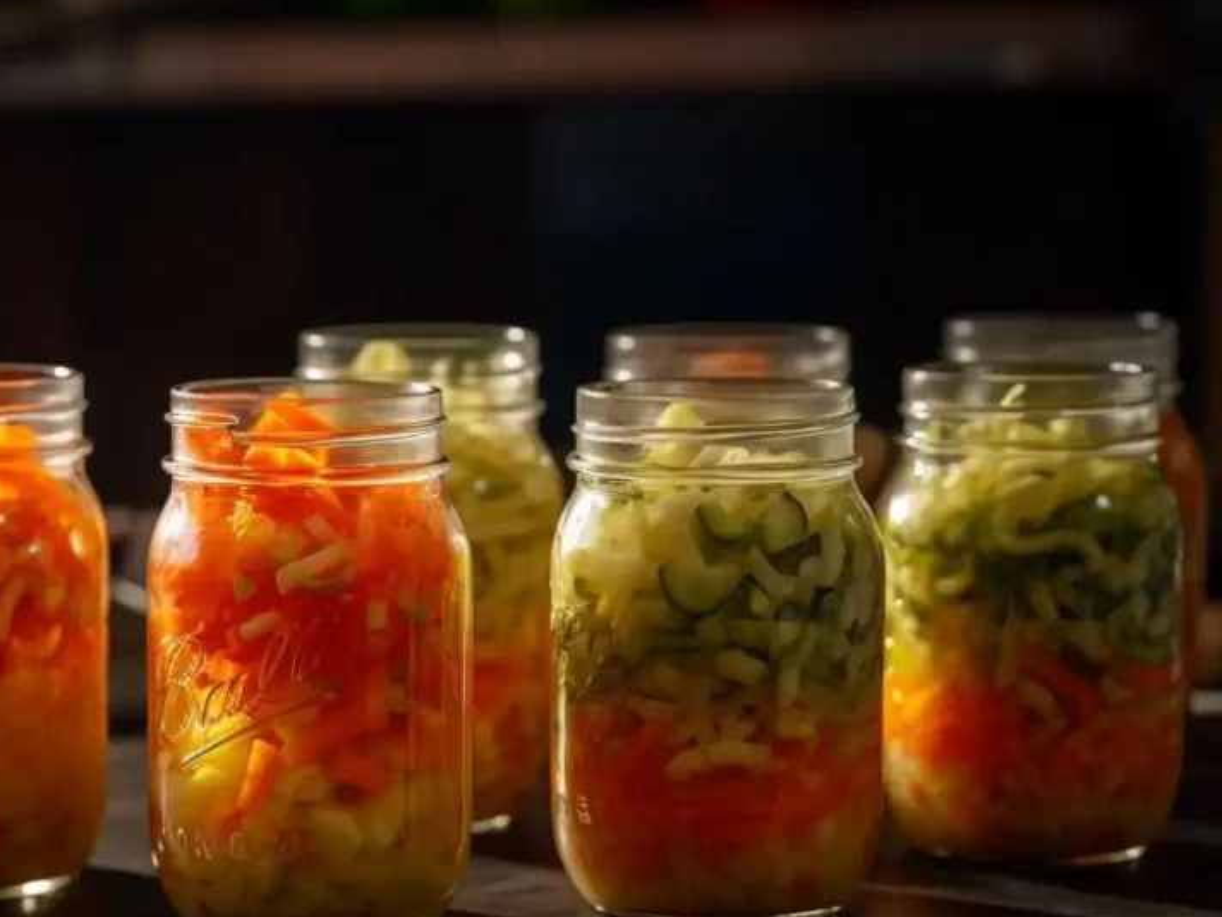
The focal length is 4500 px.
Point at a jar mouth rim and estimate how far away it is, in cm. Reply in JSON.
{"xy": [304, 394], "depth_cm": 110.5}
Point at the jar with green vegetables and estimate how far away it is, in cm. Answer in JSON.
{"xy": [714, 655], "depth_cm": 108.7}
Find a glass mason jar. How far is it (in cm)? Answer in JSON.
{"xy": [308, 665], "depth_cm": 107.5}
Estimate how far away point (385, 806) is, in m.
1.084
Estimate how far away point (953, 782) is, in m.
1.174
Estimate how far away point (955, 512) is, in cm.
116.4
